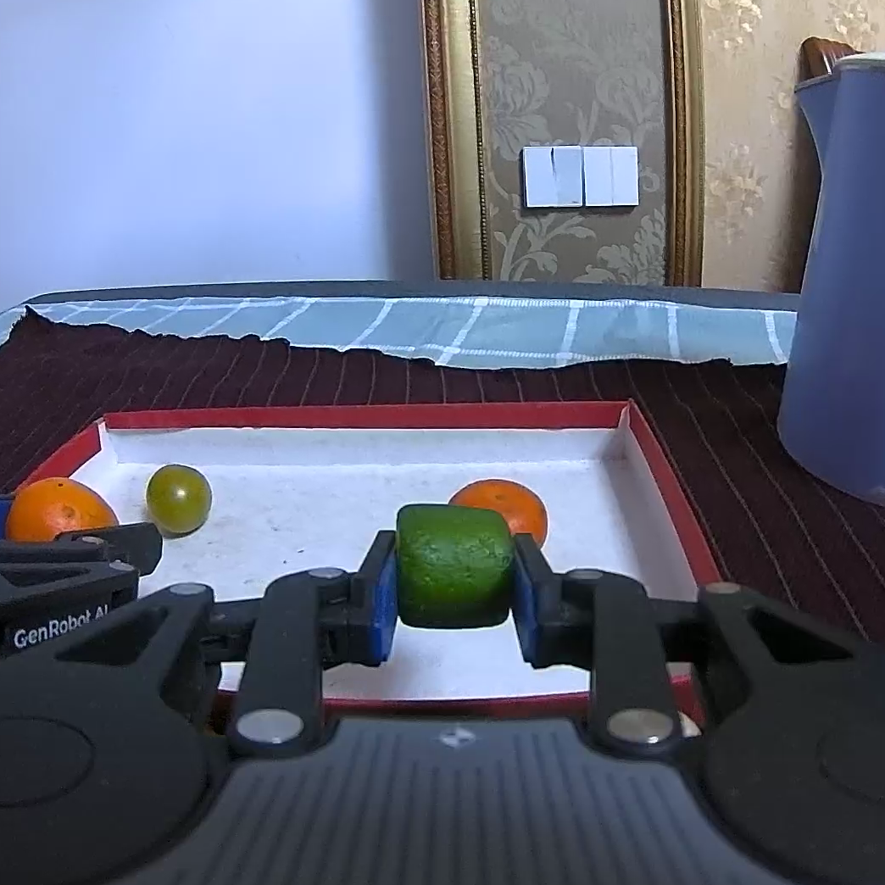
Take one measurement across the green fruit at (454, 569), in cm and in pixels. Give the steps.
Physical size ≈ 2.6 cm
Edges: (454, 505), (454, 627)
Size in pixels = 627 - 505 = 122 px
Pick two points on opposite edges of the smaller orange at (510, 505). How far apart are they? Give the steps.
Physical size ≈ 3.7 cm
Edges: (467, 485), (548, 523)
Size in pixels = √((548 - 467)² + (523 - 485)²) = 89 px
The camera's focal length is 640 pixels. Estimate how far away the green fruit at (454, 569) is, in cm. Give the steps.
Depth = focal length · physical size / size in pixels = 640 · 2.6 / 122 = 13.6 cm
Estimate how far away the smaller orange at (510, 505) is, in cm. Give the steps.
Depth = focal length · physical size / size in pixels = 640 · 3.7 / 89 = 26.6 cm
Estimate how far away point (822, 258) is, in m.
0.296
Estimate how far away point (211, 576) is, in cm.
25.9
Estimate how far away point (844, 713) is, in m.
0.052
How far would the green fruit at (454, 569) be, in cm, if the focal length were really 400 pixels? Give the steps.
Depth = focal length · physical size / size in pixels = 400 · 2.6 / 122 = 8.5 cm
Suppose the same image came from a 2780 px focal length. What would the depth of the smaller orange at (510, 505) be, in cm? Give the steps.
Depth = focal length · physical size / size in pixels = 2780 · 3.7 / 89 = 115.6 cm
